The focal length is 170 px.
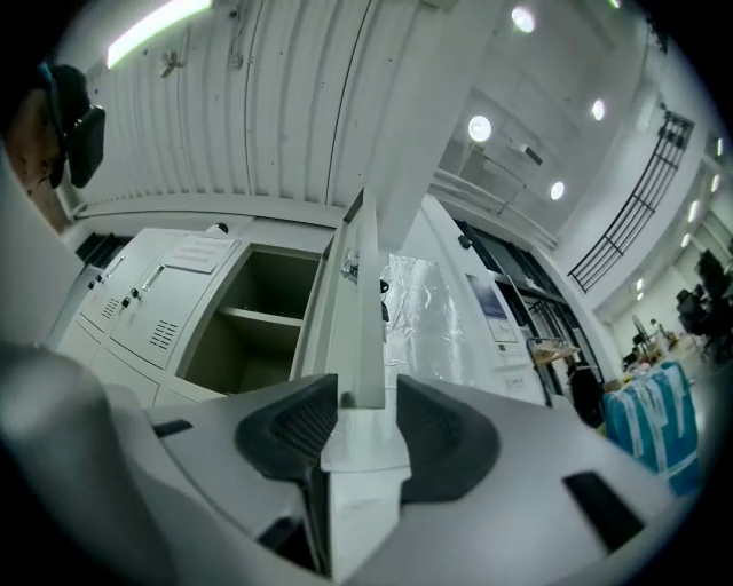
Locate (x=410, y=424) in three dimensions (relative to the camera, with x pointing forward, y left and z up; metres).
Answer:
(0.085, -0.026, -0.079)

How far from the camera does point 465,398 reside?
0.065m

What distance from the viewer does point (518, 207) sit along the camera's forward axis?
9.173 ft

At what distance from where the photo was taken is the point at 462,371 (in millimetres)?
381

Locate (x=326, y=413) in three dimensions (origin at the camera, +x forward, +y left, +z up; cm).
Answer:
(8.3, 2.2, -6.9)

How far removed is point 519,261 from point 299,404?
418.8 cm

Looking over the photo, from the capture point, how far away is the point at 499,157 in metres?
2.184

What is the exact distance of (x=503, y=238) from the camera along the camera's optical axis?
3058 mm

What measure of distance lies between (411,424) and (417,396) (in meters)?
0.020

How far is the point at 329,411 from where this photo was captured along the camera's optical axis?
0.086 metres

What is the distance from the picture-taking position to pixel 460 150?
221.4 cm

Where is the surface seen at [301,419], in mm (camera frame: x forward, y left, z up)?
(60, 27, -54)

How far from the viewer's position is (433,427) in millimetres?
67

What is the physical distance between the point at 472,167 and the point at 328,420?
3.793 m

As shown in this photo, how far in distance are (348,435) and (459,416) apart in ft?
0.865

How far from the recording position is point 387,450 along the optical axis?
8.80 inches
